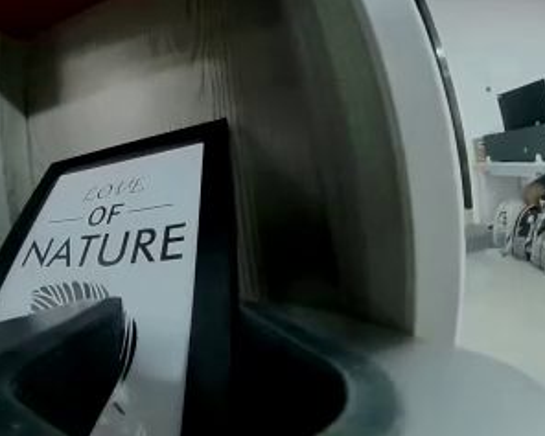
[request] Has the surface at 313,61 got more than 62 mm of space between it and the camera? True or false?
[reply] True
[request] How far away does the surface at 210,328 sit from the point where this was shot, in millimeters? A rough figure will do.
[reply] 104 mm
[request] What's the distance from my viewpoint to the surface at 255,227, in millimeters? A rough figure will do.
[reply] 195 mm
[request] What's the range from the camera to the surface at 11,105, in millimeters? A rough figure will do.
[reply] 161 mm
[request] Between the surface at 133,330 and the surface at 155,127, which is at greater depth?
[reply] The surface at 155,127
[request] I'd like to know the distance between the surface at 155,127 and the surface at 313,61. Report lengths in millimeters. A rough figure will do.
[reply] 122 mm
